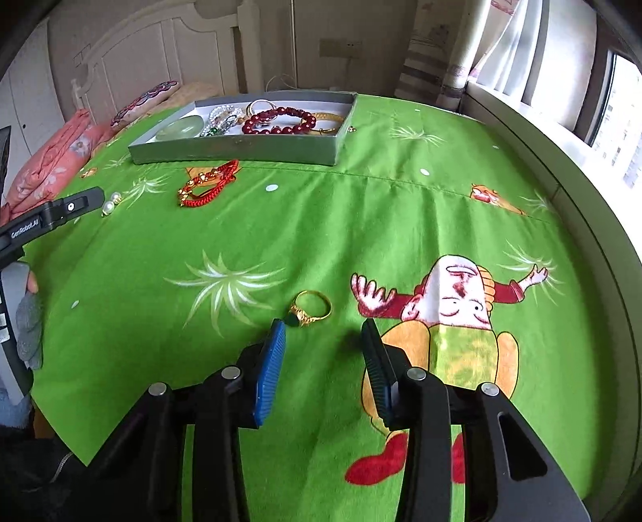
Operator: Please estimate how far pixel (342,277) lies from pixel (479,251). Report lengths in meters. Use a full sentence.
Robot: Pixel (479,251) lies at a distance from pixel (342,277) of about 0.107 m.
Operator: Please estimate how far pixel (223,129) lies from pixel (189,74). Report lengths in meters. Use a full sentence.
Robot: Pixel (189,74) lies at a distance from pixel (223,129) of about 1.096 m.
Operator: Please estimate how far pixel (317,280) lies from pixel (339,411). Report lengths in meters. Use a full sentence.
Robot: Pixel (339,411) lies at a distance from pixel (317,280) of about 0.075 m.
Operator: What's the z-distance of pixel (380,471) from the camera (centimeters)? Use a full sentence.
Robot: In this image, the depth of pixel (380,471) is roughly 8.2 cm.
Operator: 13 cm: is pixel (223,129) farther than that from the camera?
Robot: Yes.
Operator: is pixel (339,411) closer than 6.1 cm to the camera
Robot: No.
